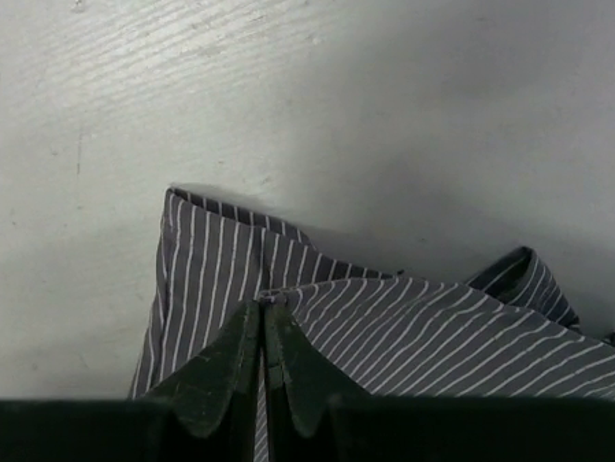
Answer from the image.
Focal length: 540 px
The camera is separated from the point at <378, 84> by 0.208 m.
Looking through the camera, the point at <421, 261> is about 0.240 m away.
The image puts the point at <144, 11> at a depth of 0.199 m.
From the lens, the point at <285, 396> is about 0.085 m away.
